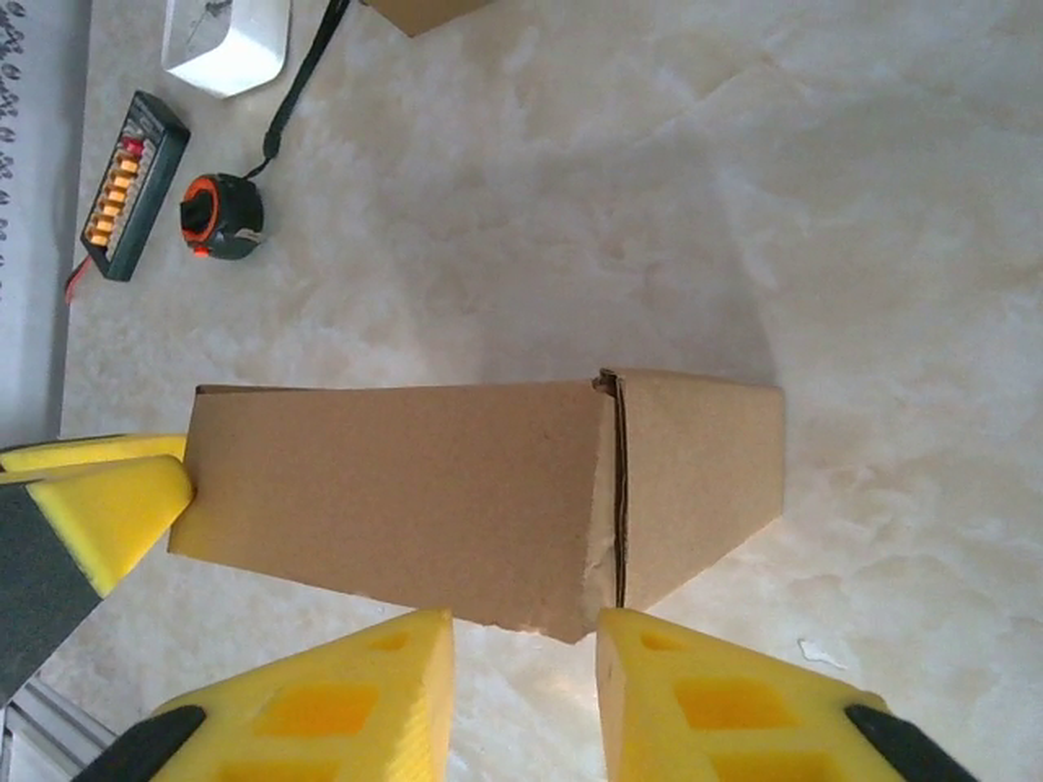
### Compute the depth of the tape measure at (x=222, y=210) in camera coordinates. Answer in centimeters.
about 41.2 cm

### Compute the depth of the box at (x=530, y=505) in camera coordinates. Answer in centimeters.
about 12.7 cm

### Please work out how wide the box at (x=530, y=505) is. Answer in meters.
about 0.049 m

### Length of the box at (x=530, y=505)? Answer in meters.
about 0.201 m

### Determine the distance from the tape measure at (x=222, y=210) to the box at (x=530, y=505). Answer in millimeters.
about 374 mm

